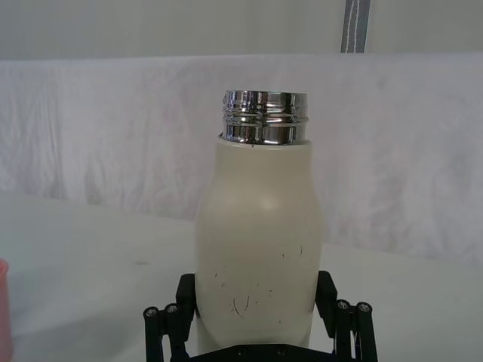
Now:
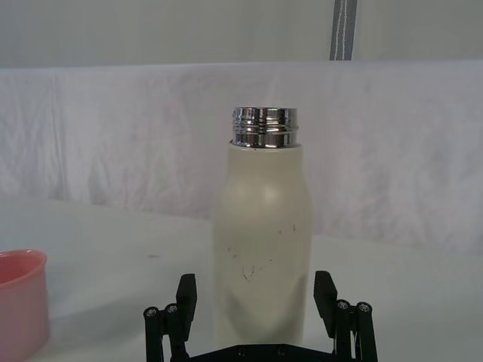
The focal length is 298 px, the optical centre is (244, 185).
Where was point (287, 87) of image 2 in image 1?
[293, 82]
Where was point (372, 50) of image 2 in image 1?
[386, 46]
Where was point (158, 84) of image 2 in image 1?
[156, 78]
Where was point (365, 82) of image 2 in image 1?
[379, 78]
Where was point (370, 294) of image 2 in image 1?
[382, 315]
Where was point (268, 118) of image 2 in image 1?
moved
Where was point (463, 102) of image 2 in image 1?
out of view
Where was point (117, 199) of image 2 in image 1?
[113, 199]
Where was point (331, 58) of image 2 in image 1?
[342, 54]
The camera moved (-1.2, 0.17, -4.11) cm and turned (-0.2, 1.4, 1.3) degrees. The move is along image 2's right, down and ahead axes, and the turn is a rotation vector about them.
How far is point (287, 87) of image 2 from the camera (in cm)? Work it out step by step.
Match in image 1: (293, 82)
Lens distortion: small
With the camera's turn undone = (293, 82) rotated by (0.2, -1.4, -1.3) degrees = (283, 80)
Disparity in y = 80 - 87 = -7 px, too small to triangulate
Estimated depth ~ 55.6 cm
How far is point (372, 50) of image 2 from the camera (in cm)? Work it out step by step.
Match in image 1: (386, 46)
Lens distortion: small
With the camera's turn undone = (386, 46) rotated by (0.2, -1.4, -1.3) degrees = (374, 43)
Disparity in y = 43 - 50 = -7 px, too small to triangulate
Estimated depth ~ 70.6 cm
